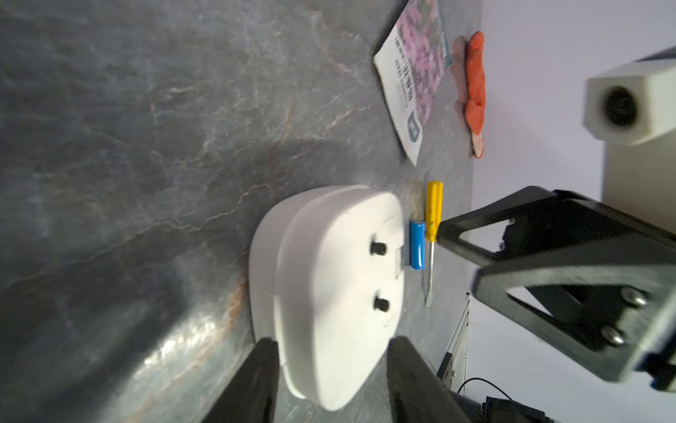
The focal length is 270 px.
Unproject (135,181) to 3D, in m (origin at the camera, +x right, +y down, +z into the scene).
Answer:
(-0.063, -0.009, 0.082)

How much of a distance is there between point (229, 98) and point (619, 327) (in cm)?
19.2

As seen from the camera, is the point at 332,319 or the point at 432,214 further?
the point at 432,214

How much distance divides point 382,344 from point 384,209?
0.073 m

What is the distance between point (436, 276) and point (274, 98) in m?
0.353

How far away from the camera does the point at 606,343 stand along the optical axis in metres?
0.131

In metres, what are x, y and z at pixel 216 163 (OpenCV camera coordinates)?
(-0.048, -0.018, 0.103)

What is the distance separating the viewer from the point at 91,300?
76 millimetres

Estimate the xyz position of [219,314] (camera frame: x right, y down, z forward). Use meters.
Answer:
(-0.049, 0.039, 0.111)

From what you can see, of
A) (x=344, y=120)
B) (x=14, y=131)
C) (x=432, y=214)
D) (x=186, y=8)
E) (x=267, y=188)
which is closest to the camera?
(x=14, y=131)

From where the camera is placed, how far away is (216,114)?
0.101 meters

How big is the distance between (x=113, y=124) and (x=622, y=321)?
208 mm

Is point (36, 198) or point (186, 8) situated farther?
point (186, 8)

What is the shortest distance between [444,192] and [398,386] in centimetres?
35.0

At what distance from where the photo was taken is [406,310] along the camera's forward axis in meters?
0.301

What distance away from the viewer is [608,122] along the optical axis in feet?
0.437

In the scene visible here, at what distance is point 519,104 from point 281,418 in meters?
0.656

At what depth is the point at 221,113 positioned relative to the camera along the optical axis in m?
0.102

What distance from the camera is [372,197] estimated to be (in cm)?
12.7

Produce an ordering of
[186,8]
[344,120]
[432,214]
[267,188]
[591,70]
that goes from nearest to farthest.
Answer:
[186,8] < [267,188] < [344,120] < [432,214] < [591,70]

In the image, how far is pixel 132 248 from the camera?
0.272ft

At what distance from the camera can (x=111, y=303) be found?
0.264 feet

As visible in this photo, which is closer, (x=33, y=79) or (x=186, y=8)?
(x=33, y=79)
